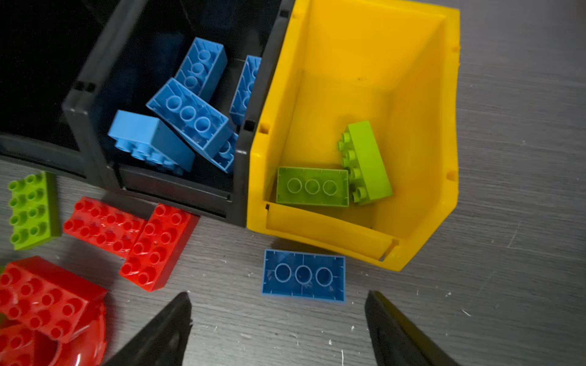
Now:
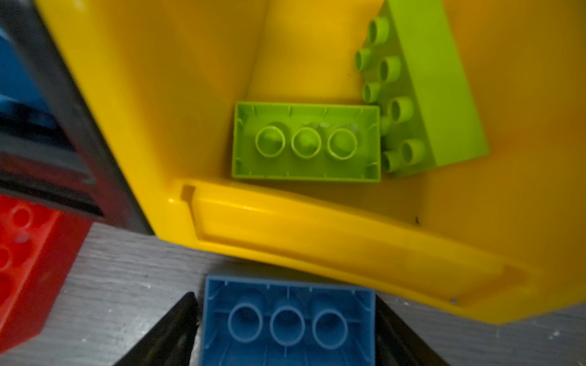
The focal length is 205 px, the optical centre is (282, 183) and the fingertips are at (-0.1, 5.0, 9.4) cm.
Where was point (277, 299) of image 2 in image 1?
[298, 261]
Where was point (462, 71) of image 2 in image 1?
[380, 158]
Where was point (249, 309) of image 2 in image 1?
[285, 266]
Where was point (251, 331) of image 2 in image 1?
[285, 276]
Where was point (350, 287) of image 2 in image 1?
[333, 255]
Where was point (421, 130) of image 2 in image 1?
[363, 183]
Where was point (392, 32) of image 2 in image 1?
[350, 139]
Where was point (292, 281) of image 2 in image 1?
[305, 252]
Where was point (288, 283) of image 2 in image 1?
[303, 253]
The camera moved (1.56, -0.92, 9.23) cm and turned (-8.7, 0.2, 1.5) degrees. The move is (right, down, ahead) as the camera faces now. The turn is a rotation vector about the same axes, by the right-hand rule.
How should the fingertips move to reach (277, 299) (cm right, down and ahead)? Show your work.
Match in image 1: (298, 261)
Lens distortion: small
With the camera's turn undone = (298, 261) rotated by (8.7, -0.2, -1.5) degrees = (298, 227)
Shift in y = 227 - 299 = -72 px
Pixels from centre = 227 - 183 = 44 px
Depth = (focal length * move down - pixels from centre * move ahead) / shift = (205 * (-0.92) - 44 * 9.23) / (-72) = (-188.6 - 406.12) / (-72) = -594.72 / (-72) = 8.3 cm
Right of the camera ≈ -0.2 cm
Down from the camera ≈ 4.4 cm
From the fingertips = (right, down, depth) - fingertips = (-0.2, 4.4, 8.3) - (-0.1, 5.0, 9.4) = (-0.1, -0.6, -1.1) cm
Between the fingers? maybe
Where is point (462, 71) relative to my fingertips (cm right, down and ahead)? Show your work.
Match in image 1: (380, 158)
Lens distortion: small
With the camera's turn undone = (380, 158) rotated by (8.7, -0.2, -1.5) degrees = (381, 123)
Shift in x = 381 - 462 = -81 px
Pixels from centre = 381 - 282 = 99 px
Depth = (focal length * move right - pixels from centre * move ahead) / shift = (205 * 1.56 - 99 * 9.23) / (-81) = (319.8 - 913.77) / (-81) = -593.97 / (-81) = 7.3 cm
Right of the camera ≈ 6.5 cm
Down from the camera ≈ -3.8 cm
From the fingertips = (right, down, depth) - fingertips = (6.5, -3.8, 7.3) - (-0.1, 5.0, 9.4) = (6.6, -8.8, -2.1) cm
Between the fingers? no
